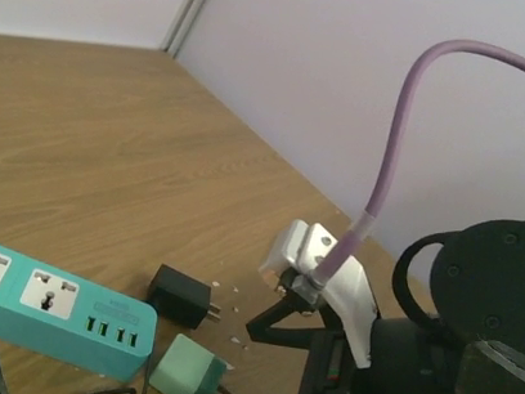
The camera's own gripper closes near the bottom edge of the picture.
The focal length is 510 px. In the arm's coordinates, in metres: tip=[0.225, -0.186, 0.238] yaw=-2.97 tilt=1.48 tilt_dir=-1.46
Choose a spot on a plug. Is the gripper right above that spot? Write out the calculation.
Plug: at (179, 295)
Going straight down, the gripper lands: below the image
Offset right in the image: about 0.070 m
Offset up in the image: about 0.246 m
Image right, in the arm's axes = (cos(yaw), sin(yaw)) = (cos(-2.97), sin(-2.97)) = (-0.985, -0.171)
Image up, in the arm's axes = (-sin(yaw), cos(yaw)) = (0.171, -0.985)
Move = offset right * image right + offset up * image up = 0.070 * (-0.985, -0.171) + 0.246 * (0.171, -0.985) = (-0.027, -0.254) m
New position = tip + move = (0.225, -0.186) + (-0.027, -0.254) = (0.198, -0.440) m
Distance to move = sqrt((-0.027)^2 + (-0.254)^2) = 0.255 m
Lined up (within 0.02 m)? 0.255 >= 0.02, so no
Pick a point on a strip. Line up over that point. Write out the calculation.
Strip: at (28, 298)
Going straight down, the gripper lands: below the image
Offset right in the image: about -0.036 m
Offset up in the image: about 0.183 m
Image right, in the arm's axes = (cos(yaw), sin(yaw)) = (cos(-2.97), sin(-2.97)) = (-0.985, -0.171)
Image up, in the arm's axes = (-sin(yaw), cos(yaw)) = (0.171, -0.985)
Move = offset right * image right + offset up * image up = -0.036 * (-0.985, -0.171) + 0.183 * (0.171, -0.985) = (0.067, -0.174) m
New position = tip + move = (0.225, -0.186) + (0.067, -0.174) = (0.292, -0.360) m
Distance to move = sqrt(0.067^2 + (-0.174)^2) = 0.186 m
Lined up before the move (within 0.02 m)? 0.186 >= 0.02, so no
